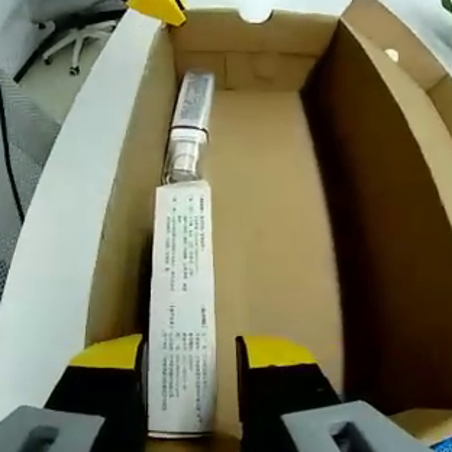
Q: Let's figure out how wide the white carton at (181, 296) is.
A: 0.026 meters.
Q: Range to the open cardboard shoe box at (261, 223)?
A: 0.208 meters.
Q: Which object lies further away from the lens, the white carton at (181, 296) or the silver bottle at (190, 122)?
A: The silver bottle.
